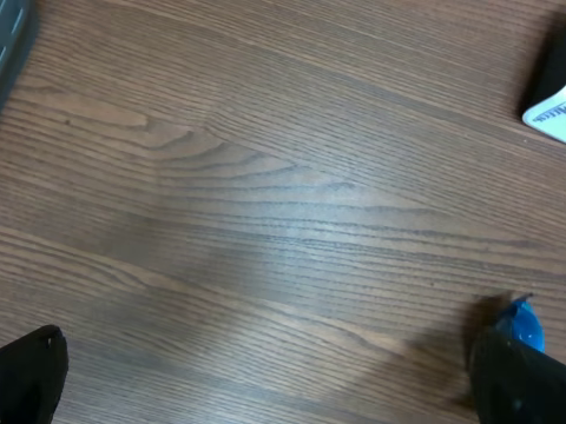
depth reading for the point at (405, 54): 14.0 in.
direct distance the point at (465, 397)–the point at (25, 61): 19.0 in.
the point at (25, 61) range from camera: 12.1 in.
straight-line distance the point at (418, 265) to the point at (433, 21): 8.9 in.
depth at the point at (407, 236): 13.8 in.
the point at (432, 317) → the point at (405, 54) length: 9.5 in.
